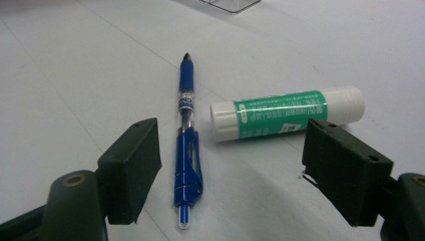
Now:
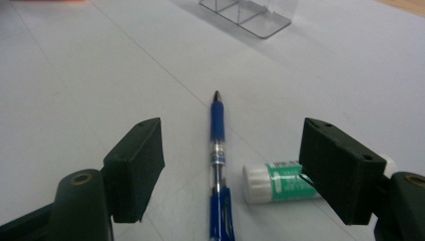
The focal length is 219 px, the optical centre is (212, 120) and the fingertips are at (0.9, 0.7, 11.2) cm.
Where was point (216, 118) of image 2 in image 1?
[185, 72]
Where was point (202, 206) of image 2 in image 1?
[170, 150]
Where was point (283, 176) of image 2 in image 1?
[249, 109]
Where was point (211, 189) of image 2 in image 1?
[178, 130]
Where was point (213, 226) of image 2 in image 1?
[178, 162]
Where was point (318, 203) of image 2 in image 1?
[288, 140]
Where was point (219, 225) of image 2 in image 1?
[183, 159]
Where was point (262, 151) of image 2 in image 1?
[232, 100]
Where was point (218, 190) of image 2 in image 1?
[183, 130]
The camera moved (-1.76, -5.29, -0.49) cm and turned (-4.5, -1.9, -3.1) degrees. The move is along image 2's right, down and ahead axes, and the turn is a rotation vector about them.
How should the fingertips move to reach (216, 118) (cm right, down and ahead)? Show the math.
Match in image 1: (185, 72)
Lens distortion: small
Without the rotation = (185, 72) rotated by (4.5, 1.9, 3.1) degrees = (195, 53)
Shift in y = 53 - 118 = -65 px
Pixels from centre = 53 - 120 = -67 px
Depth = (focal length * move down - pixels from centre * move ahead) / shift = (219 * (-5.29) - (-67) * (-0.49)) / (-65) = (-1158.51 - 32.83) / (-65) = -1191.34 / (-65) = 18.3 cm
Right of the camera = (x - centre x) * depth / focal length = (216 - 212) * 18.3 / 219 = 0.3 cm
Down from the camera = (y - centre y) * depth / focal length = (118 - 120) * 18.3 / 219 = -0.2 cm
Offset = (right, down, depth) - fingertips = (0.3, -0.2, 18.3) - (0.9, 0.7, 11.2) = (-0.6, -0.9, 7.1) cm
Is that point where the fingertips would close? no
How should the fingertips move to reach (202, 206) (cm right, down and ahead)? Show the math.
Match in image 1: (170, 150)
Lens distortion: small
Without the rotation = (170, 150) rotated by (4.5, 1.9, 3.1) degrees = (177, 130)
Shift in y = 130 - 206 = -76 px
Pixels from centre = 130 - 120 = 10 px
Depth = (focal length * move down - pixels from centre * move ahead) / shift = (219 * (-5.29) - 10 * (-0.49)) / (-76) = (-1158.51 - (-4.9)) / (-76) = -1153.61 / (-76) = 15.2 cm
Right of the camera = (x - centre x) * depth / focal length = (202 - 212) * 15.2 / 219 = -0.7 cm
Down from the camera = (y - centre y) * depth / focal length = (206 - 120) * 15.2 / 219 = 6.0 cm
Offset = (right, down, depth) - fingertips = (-0.7, 6.0, 15.2) - (0.9, 0.7, 11.2) = (-1.6, 5.3, 4.0) cm
Is that point where the fingertips would close? no
